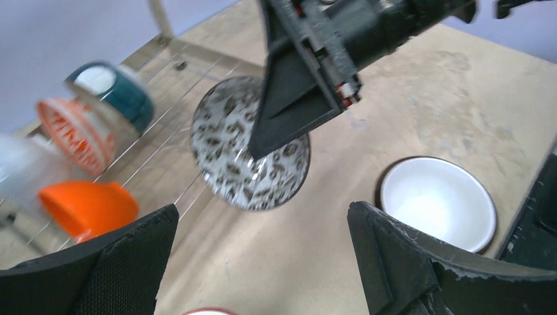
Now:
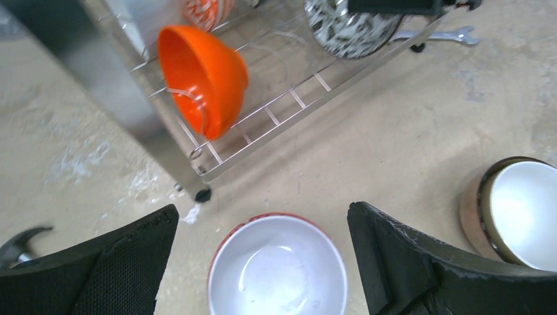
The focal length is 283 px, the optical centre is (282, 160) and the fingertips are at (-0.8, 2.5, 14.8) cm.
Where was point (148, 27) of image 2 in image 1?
[30, 194]
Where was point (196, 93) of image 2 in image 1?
[92, 234]
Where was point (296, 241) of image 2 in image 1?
out of view
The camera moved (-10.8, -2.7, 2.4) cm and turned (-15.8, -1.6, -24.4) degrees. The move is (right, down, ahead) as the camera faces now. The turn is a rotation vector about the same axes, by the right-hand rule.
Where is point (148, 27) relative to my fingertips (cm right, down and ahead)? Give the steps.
Same point in image 1: (30, 194)
Lens distortion: small
With the camera's turn undone = (30, 194) rotated by (15.8, 1.6, 24.4) degrees = (55, 8)
Disparity in x = 55 - 148 = -93 px
Pixels from centre = 55 - 282 = -227 px
Depth = (focal length * move right - pixels from centre * move ahead) / disparity = (283 * (-10.8) - (-227) * 2.4) / (-93) = (-3056.4 - (-544.8)) / (-93) = -2511.6 / (-93) = 27.0 cm
Right of the camera ~ -13.1 cm
Down from the camera ~ -12.9 cm
Offset = (right, down, depth) - fingertips = (-13.1, -12.9, 27.0) - (-0.8, 2.5, 14.8) = (-12.3, -15.4, 12.2) cm
If I closed now, would that point be between the fingertips? no
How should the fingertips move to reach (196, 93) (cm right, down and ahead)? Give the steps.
Same point in image 1: (92, 234)
Lens distortion: small
With the camera's turn undone = (92, 234) rotated by (15.8, 1.6, 24.4) degrees = (105, 74)
Disparity in x = 105 - 196 = -91 px
Pixels from centre = 105 - 282 = -177 px
Depth = (focal length * move right - pixels from centre * move ahead) / disparity = (283 * (-10.8) - (-177) * 2.4) / (-91) = (-3056.4 - (-424.8)) / (-91) = -2631.6 / (-91) = 28.9 cm
Right of the camera = (x - centre x) * depth / focal length = (196 - 282) * 28.9 / 283 = -8.8 cm
Down from the camera = (y - centre y) * depth / focal length = (93 - 160) * 28.9 / 283 = -6.8 cm
Offset = (right, down, depth) - fingertips = (-8.8, -6.8, 28.9) - (-0.8, 2.5, 14.8) = (-8.0, -9.3, 14.1) cm
If I closed now, would that point be between the fingertips? no
